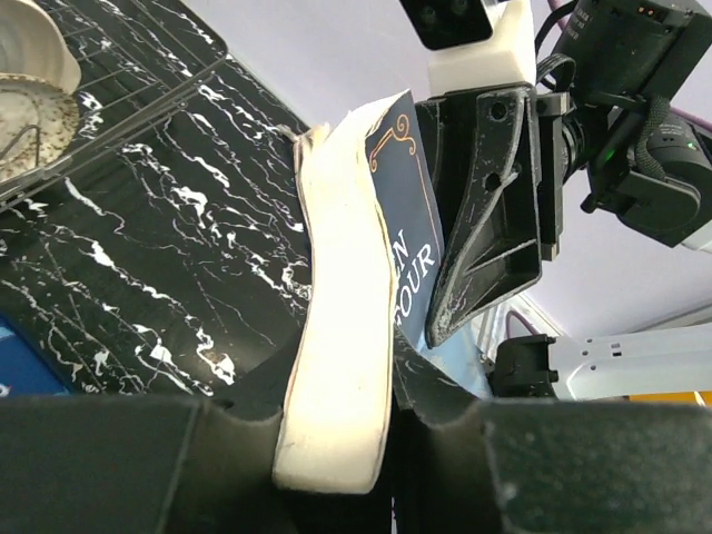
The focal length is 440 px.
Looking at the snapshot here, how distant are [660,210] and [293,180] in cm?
44.2

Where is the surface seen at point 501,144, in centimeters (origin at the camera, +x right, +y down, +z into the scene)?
(6.8, -6.0, 20.4)

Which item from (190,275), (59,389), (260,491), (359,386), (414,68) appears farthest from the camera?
(414,68)

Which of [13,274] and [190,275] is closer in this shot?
[13,274]

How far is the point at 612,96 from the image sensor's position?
0.258 meters

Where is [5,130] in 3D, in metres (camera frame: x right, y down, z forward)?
(-0.271, -0.108, 0.330)

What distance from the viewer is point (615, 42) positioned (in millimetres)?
245

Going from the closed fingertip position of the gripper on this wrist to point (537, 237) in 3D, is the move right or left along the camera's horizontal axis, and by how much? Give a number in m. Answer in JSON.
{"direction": "right", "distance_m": 0.095}

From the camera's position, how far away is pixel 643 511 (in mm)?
29

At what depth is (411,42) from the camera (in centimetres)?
62.0

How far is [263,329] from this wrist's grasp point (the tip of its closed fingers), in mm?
336

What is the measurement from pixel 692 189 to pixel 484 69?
16.0 centimetres

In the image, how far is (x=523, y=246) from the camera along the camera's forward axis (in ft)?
0.736

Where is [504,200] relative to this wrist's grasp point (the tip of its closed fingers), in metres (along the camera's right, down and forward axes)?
(0.078, -0.056, 0.074)

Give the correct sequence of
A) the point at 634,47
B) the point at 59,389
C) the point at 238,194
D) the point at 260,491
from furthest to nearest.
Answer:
the point at 238,194 > the point at 59,389 > the point at 634,47 > the point at 260,491

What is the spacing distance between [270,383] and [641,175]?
27.7cm

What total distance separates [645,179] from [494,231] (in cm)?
12.0

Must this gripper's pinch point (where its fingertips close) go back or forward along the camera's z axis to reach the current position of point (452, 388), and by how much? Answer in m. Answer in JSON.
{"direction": "back", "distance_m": 0.063}

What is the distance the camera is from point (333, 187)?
4.49 inches

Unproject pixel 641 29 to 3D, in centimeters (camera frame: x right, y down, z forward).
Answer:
(15.7, -13.3, 23.7)

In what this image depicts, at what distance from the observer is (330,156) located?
121 mm

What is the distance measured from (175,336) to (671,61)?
1.409 feet

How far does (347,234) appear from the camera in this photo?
10.5cm

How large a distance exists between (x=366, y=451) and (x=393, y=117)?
10.9cm

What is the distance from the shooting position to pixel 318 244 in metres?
0.104

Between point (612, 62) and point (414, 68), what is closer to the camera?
point (612, 62)

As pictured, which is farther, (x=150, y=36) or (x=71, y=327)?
(x=150, y=36)
